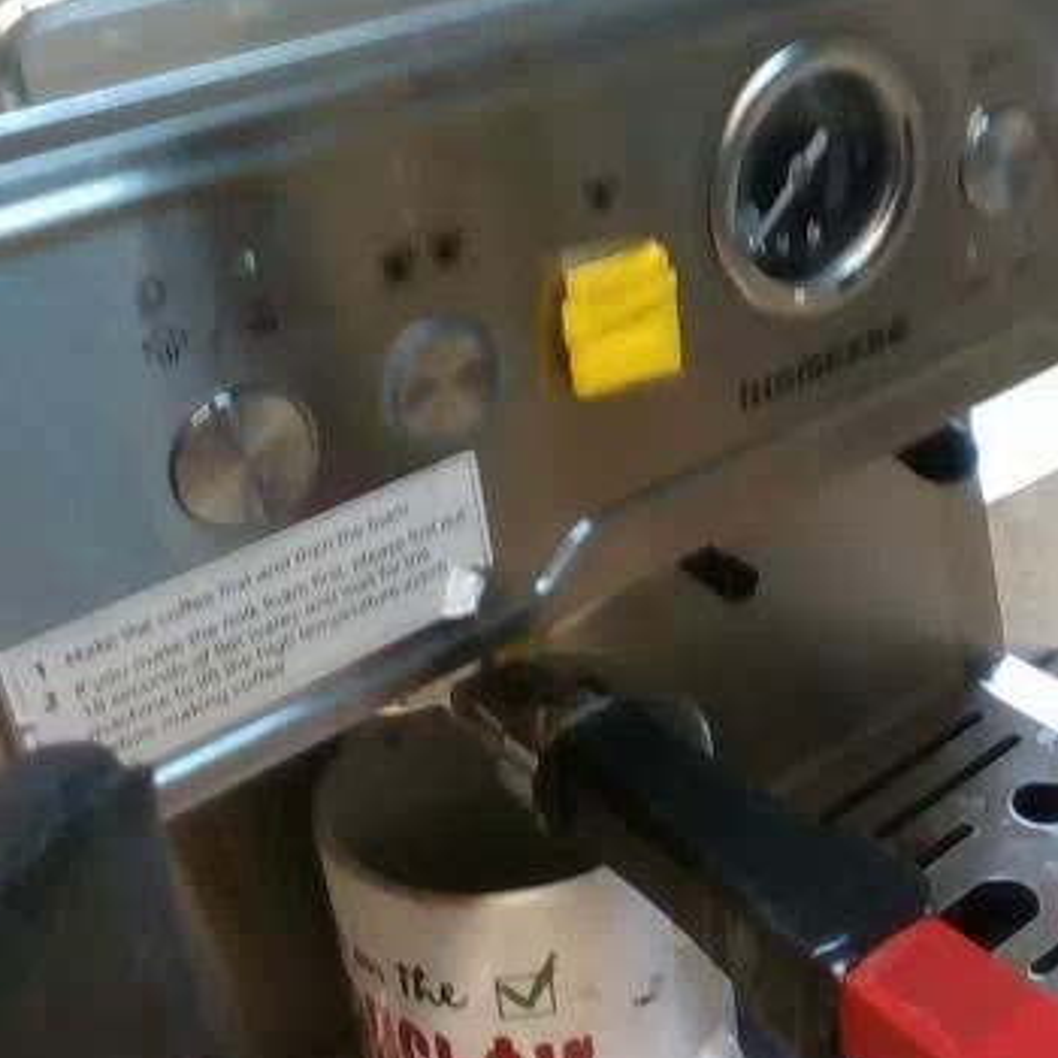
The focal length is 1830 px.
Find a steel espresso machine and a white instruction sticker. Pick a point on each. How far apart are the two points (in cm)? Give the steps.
Steel espresso machine: at (457, 258), depth ≈ 24.8 cm
White instruction sticker: at (188, 657), depth ≈ 23.9 cm
Difference in the image plane ≈ 6.2 cm
Depth difference = 24.8 - 23.9 = 0.9 cm
Total distance = √(difference in the image plane² + depth difference²) = √(6.2² + 0.9²) = 6.3 cm
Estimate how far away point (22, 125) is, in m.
0.205
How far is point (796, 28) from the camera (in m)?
0.279
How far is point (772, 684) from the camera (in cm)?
49.5
